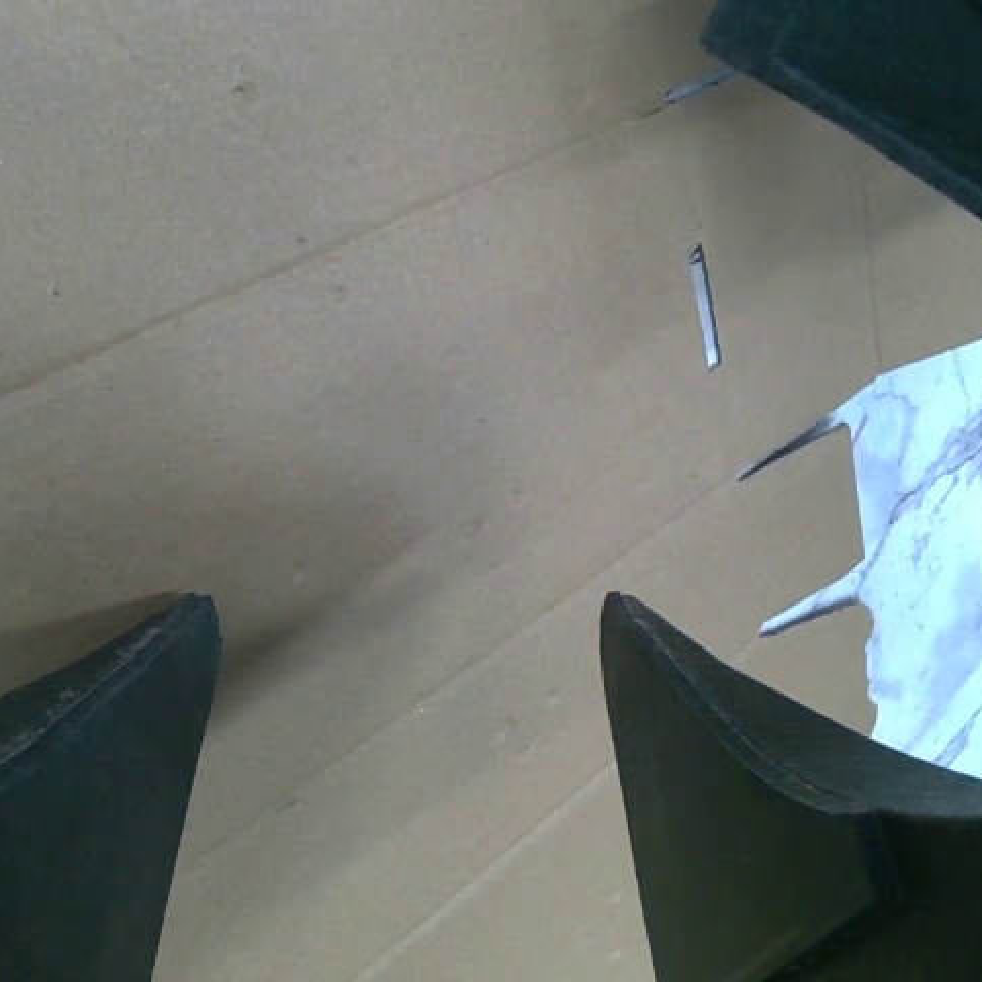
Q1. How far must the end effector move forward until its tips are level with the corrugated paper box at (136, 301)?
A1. 2.9 centimetres

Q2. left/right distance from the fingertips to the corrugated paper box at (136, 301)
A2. Left 4.0 centimetres

